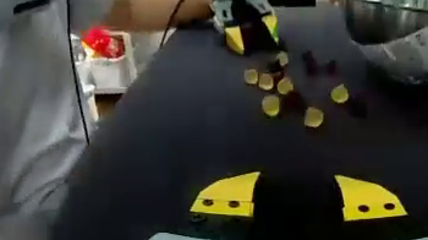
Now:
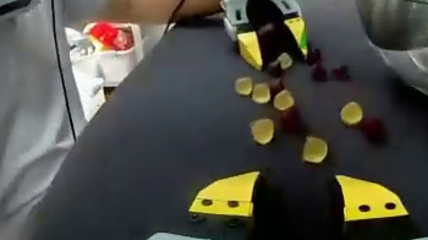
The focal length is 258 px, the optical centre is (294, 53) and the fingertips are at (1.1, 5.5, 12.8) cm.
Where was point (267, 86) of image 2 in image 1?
[270, 76]
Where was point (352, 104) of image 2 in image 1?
[340, 87]
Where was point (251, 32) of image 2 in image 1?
[235, 26]
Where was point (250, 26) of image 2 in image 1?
[234, 22]
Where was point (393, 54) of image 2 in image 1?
[369, 48]
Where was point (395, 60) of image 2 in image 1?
[371, 53]
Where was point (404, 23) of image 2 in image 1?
[379, 24]
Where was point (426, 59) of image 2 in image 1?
[395, 50]
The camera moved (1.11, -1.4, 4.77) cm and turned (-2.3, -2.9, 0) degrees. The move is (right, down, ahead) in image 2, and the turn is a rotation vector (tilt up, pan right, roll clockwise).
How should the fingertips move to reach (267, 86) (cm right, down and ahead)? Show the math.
Same point in image 1: (270, 76)
Lens distortion: small
Corrected for the turn = (270, 76) rotated by (2.3, 2.9, 0) degrees = (283, 66)
Parallax in y = 66 − 86 = -20 px
Pixels from centre = 66 − 53 = 13 px
Depth = (focal length × move down − pixels from centre × move ahead) / parallax = (258 × (-1.4) − 13 × 4.77) / (-20) = (-361.2 − 62.01) / (-20) = -423.21 / (-20) = 21.2 cm
Right of the camera = (x − centre x) × depth / focal length = (267 − 294) × 21.2 / 258 = -2.2 cm
Down from the camera = (y − centre y) × depth / focal length = (86 − 53) × 21.2 / 258 = 2.7 cm
From the fingertips = (right, down, depth) − fingertips = (-2.2, 2.7, 21.2) − (1.1, 5.5, 12.8) = (-3.3, -2.8, 8.4) cm
If I closed now, would that point be between the fingertips? no
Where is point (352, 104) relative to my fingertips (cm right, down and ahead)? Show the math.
Same point in image 1: (340, 87)
Lens distortion: small
Corrected for the turn = (340, 87) rotated by (2.3, 2.9, 0) degrees = (353, 77)
Parallax in y = 77 − 104 = -27 px
Pixels from centre = 77 − 53 = 24 px
Depth = (focal length × move down − pixels from centre × move ahead) / parallax = (258 × (-1.4) − 24 × 4.77) / (-27) = (-361.2 − 114.48) / (-27) = -475.68 / (-27) = 17.6 cm
Right of the camera ≈ 4.1 cm
Down from the camera ≈ 3.6 cm
From the fingertips = (right, down, depth) − fingertips = (4.1, 3.6, 17.6) − (1.1, 5.5, 12.8) = (3.0, -1.9, 4.8) cm
If I closed now, would that point be between the fingertips? no
